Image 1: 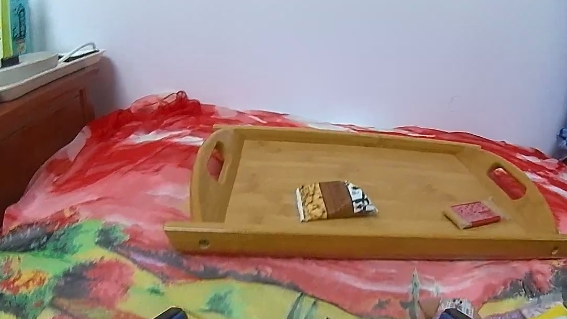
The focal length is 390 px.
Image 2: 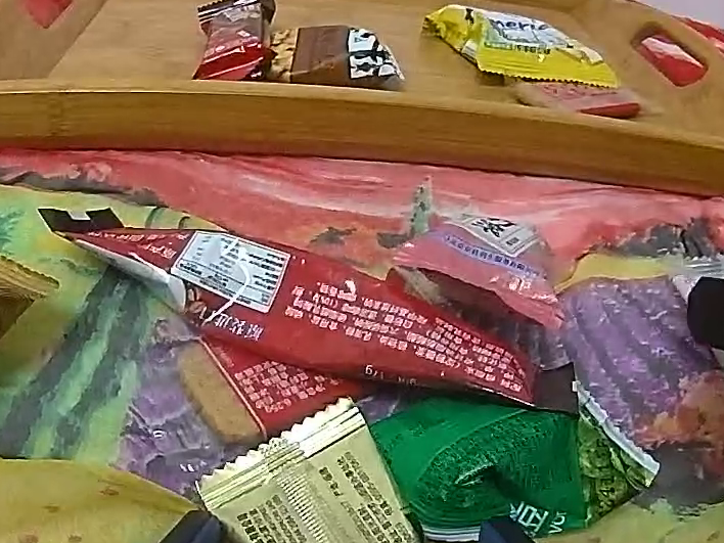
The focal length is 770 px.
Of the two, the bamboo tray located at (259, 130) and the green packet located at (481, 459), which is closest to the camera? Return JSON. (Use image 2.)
{"estimate": "green packet"}
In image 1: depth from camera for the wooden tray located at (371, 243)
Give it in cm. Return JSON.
{"estimate_cm": 30.5}
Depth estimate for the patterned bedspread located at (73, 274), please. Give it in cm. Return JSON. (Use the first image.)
{"estimate_cm": 27.1}
